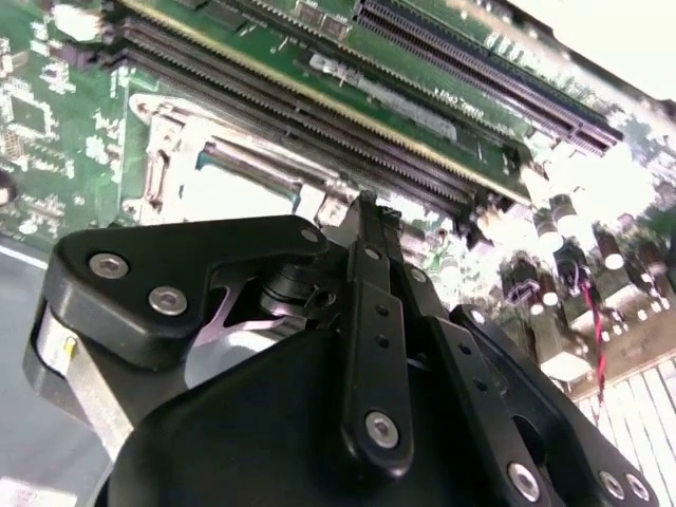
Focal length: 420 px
How far into the scene is the point at (77, 380), counting from the camera? 0.072 metres
The point at (130, 345) nearer to the lens than the point at (614, 203)? yes
What distance separates the point at (432, 430) from the camera? 0.076 metres
Let me check the distance from the point at (77, 380) to the point at (304, 320). 0.060 metres
what is distance of the point at (304, 320) to the camera 0.120 metres
What's the distance to the point at (559, 288) from the camera position? 0.177 metres
Find the distance between the point at (565, 116) and the point at (559, 288). 0.083 metres
What's the depth to the point at (565, 116)? 0.122 metres
